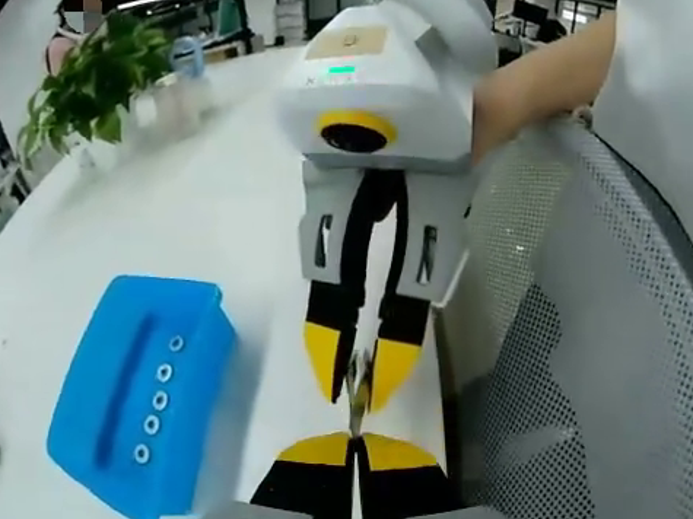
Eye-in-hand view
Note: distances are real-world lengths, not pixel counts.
the spot at (x=314, y=289) distance from the spot at (x=286, y=315): 98 millimetres
depth at the spot at (x=164, y=359): 216 millimetres
camera range to the spot at (x=286, y=315): 243 millimetres
farther one between the spot at (x=454, y=368) and the spot at (x=568, y=346): the spot at (x=454, y=368)
the spot at (x=454, y=368) to the spot at (x=164, y=359) straight line: 246 millimetres
the spot at (x=273, y=400) depth: 195 millimetres
the spot at (x=501, y=210) depth value: 237 millimetres
the spot at (x=314, y=289) camera depth: 155 millimetres
